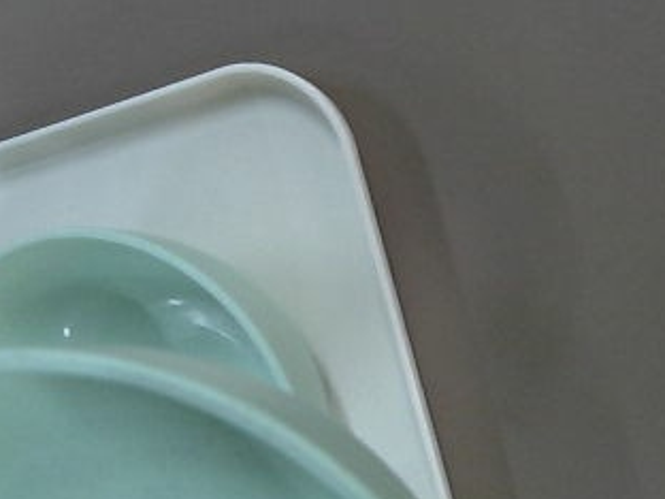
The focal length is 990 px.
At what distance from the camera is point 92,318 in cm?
32.9

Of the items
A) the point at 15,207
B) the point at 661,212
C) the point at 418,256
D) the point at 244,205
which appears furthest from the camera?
the point at 15,207

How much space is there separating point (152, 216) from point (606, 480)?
0.558 ft

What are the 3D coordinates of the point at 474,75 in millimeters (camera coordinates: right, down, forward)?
(42, -51, 286)

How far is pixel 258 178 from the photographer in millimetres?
319

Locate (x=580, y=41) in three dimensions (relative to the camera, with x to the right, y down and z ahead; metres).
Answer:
(0.070, -0.059, 0.272)

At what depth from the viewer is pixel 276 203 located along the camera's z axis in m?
0.318

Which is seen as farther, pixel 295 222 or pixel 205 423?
pixel 295 222

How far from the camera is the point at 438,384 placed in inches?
12.06

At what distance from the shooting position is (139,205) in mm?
340

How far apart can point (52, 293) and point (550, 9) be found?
0.570 feet

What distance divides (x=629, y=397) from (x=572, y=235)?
0.050 m

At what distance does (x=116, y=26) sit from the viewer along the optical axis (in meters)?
0.334

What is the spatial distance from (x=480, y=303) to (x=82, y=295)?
126 millimetres

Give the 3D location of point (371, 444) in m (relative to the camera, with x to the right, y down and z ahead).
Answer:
(0.013, 0.062, 0.316)

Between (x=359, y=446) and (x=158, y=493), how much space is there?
0.045 meters

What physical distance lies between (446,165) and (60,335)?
0.138 meters

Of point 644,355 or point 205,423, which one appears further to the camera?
point 644,355

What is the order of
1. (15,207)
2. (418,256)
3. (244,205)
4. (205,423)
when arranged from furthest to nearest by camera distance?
(15,207), (244,205), (418,256), (205,423)

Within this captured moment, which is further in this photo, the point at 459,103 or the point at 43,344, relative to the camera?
the point at 43,344

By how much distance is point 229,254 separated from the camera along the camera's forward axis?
0.328 metres

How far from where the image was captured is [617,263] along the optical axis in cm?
27.8

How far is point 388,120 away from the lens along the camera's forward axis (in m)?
0.300
